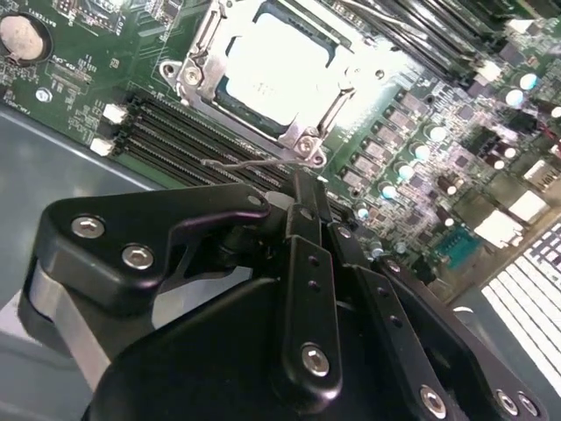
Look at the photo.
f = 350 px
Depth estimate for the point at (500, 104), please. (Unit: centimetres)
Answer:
About 19.0 cm
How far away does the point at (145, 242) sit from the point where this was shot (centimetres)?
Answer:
About 7.4 cm
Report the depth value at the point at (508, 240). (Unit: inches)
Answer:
About 7.8 in
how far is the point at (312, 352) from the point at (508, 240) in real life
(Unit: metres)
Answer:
About 0.183 m
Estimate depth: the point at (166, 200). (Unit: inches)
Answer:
About 3.6 in
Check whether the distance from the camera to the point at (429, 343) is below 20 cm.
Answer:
Yep
